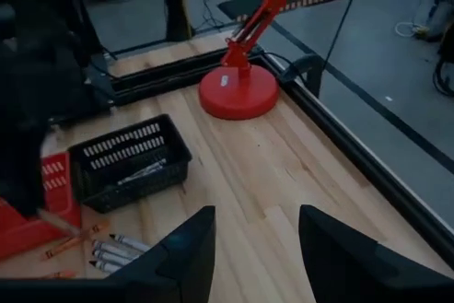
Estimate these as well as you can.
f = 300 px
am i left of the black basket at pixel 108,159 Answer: No
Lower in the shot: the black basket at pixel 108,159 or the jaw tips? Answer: The jaw tips.
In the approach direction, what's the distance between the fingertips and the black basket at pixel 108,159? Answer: 345 millimeters forward.
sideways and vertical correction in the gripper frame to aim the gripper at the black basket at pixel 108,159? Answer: 203 millimeters left / 98 millimeters down.
